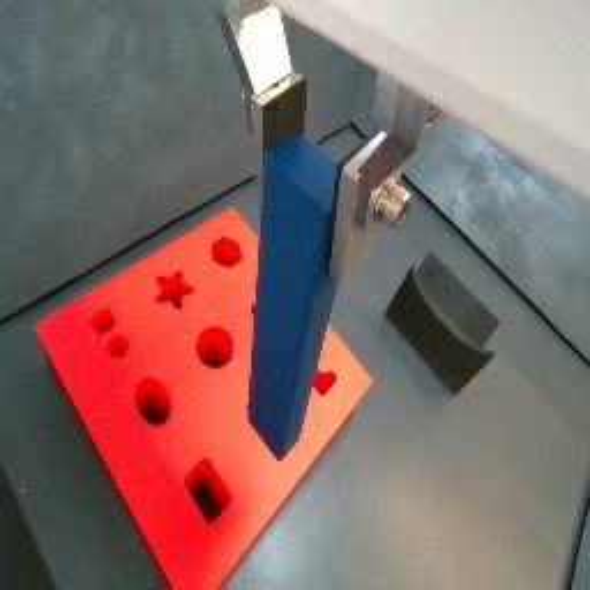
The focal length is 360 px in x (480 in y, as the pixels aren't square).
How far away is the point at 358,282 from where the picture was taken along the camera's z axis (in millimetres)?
507

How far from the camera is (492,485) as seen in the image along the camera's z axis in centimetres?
40.7

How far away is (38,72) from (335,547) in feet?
1.492

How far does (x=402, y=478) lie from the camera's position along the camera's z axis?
1.266 ft

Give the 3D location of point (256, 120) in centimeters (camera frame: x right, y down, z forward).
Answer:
(-1.1, -4.9, 13.2)

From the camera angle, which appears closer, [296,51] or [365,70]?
[296,51]

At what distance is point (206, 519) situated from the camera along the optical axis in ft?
1.048

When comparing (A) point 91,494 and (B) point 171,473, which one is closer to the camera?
(B) point 171,473

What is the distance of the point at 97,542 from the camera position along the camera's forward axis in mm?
294

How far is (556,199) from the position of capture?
537 mm

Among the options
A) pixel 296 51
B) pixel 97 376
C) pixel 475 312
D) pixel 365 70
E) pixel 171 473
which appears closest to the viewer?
pixel 171 473

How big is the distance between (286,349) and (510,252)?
1.818ft

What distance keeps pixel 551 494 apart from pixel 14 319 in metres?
0.612

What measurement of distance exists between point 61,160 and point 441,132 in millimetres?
572

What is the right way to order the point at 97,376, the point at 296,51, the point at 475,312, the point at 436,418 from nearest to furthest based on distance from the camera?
the point at 97,376, the point at 436,418, the point at 475,312, the point at 296,51

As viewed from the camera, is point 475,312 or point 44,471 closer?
point 44,471

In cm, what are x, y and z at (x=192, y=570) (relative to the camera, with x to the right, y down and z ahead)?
(-7.0, 14.9, 26.0)

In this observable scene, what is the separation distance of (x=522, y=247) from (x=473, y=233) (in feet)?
0.240

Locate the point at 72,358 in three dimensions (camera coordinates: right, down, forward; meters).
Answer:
(-0.187, 0.040, 0.310)

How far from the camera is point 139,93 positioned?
16.72 inches

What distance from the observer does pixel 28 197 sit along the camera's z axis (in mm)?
361

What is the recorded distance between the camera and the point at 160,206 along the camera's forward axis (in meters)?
0.454

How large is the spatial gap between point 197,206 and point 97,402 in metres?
0.251
